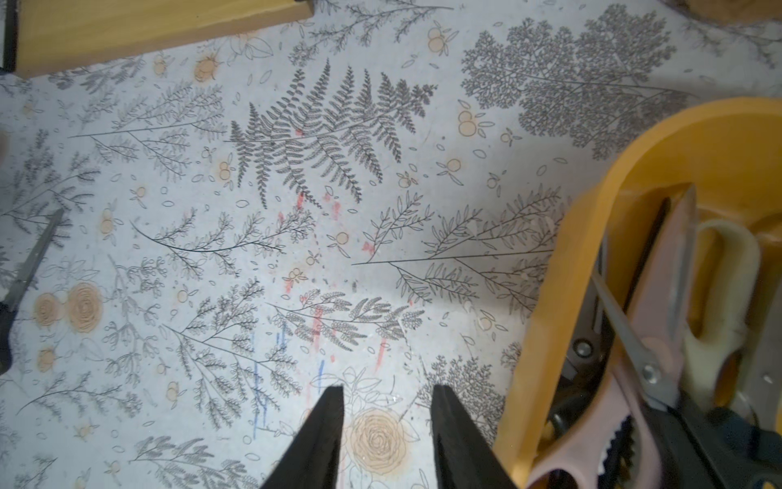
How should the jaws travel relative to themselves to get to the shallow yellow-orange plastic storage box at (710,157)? Approximately 140 mm to the right, 66 mm up and 61 mm forward.
